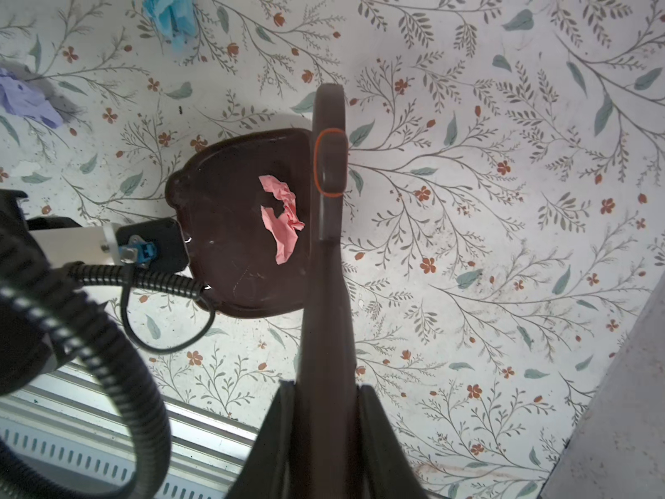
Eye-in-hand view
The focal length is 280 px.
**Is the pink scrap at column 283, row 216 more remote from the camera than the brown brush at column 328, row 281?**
Yes

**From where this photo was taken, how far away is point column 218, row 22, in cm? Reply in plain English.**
The distance between the lens and point column 218, row 22 is 27.0 cm.

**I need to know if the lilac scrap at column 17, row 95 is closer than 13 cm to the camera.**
No

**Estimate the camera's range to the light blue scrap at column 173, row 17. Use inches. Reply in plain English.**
The light blue scrap at column 173, row 17 is at a depth of 10.2 in.

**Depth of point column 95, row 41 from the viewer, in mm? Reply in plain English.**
The distance between the lens and point column 95, row 41 is 269 mm.

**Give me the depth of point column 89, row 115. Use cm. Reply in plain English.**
Point column 89, row 115 lies at roughly 28.0 cm from the camera.

